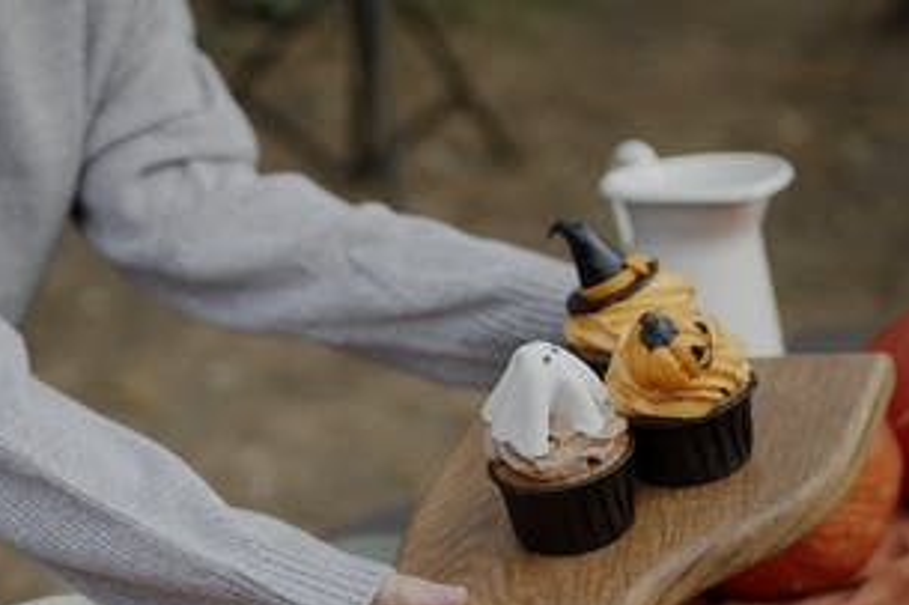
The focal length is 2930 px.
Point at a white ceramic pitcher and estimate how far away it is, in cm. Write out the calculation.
Position in the image: (704, 227)
Endpoints: (639, 141), (782, 353)
Apparent size = √((782 - 639)² + (353 - 141)²) = 256 px
True size ≈ 14.4 cm
Distance from the camera = focal length × true size / apparent size = 2930 × 14.4 / 256 = 164.8 cm
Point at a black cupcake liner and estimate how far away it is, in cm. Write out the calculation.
Position in the image: (570, 508)
Endpoints: (511, 520), (633, 499)
Apparent size = √((633 - 511)² + (520 - 499)²) = 124 px
True size ≈ 5.7 cm
Distance from the camera = focal length × true size / apparent size = 2930 × 5.7 / 124 = 134.7 cm
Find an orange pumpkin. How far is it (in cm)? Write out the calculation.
Position in the image: (833, 534)
Endpoints: (740, 597), (901, 466)
Apparent size = √((901 - 740)² + (597 - 466)²) = 208 px
True size ≈ 11.0 cm
Distance from the camera = focal length × true size / apparent size = 2930 × 11.0 / 208 = 155.0 cm
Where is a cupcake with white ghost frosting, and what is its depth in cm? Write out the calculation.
Position in the image: (558, 454)
Endpoints: (529, 344), (585, 549)
Apparent size = √((585 - 529)² + (549 - 344)²) = 213 px
True size ≈ 9.8 cm
Distance from the camera = focal length × true size / apparent size = 2930 × 9.8 / 213 = 134.8 cm
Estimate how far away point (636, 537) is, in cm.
136.3
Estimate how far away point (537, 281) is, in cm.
152.9
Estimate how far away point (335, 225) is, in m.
1.578
